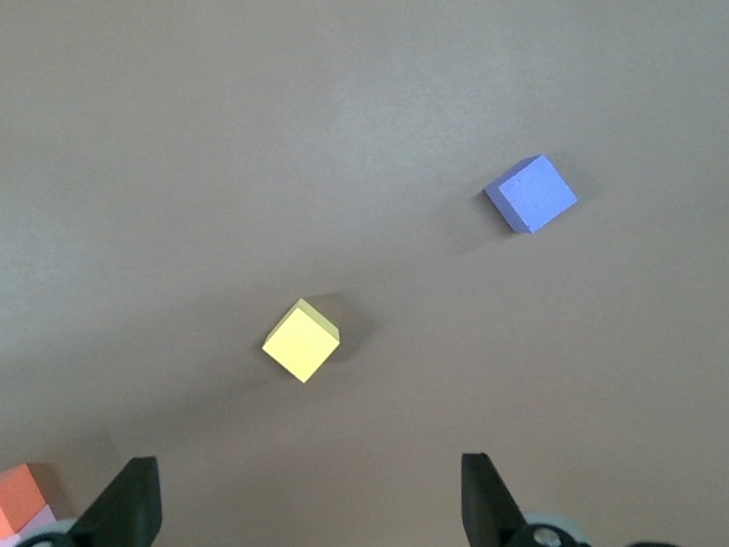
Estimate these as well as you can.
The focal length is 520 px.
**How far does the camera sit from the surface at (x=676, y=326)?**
24.6 inches

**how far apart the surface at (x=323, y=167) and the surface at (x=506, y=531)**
20.1 inches

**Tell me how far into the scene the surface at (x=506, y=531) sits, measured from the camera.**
4.5 inches

